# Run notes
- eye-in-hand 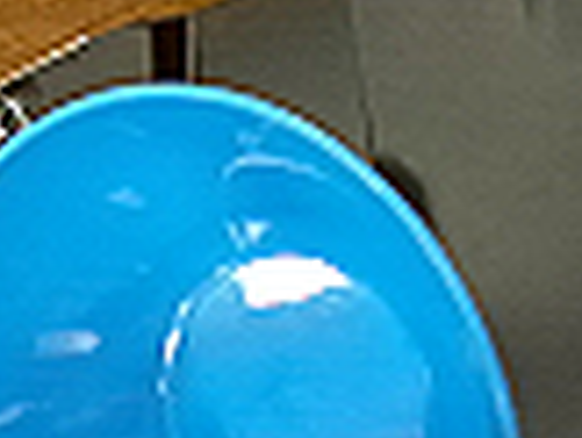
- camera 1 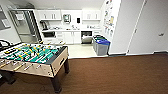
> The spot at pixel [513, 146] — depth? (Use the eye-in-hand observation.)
41.0 centimetres.
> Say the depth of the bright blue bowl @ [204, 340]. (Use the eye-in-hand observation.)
20.3 centimetres.
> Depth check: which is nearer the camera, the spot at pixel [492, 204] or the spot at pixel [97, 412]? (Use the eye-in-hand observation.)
The spot at pixel [97, 412].
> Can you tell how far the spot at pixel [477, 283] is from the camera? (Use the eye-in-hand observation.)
41.3 centimetres.
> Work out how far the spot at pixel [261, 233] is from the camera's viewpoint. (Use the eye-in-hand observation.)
19.0 centimetres.
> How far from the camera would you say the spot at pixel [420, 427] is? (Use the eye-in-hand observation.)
16.6 centimetres.
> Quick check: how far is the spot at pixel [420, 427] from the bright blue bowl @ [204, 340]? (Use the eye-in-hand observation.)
7.1 centimetres.
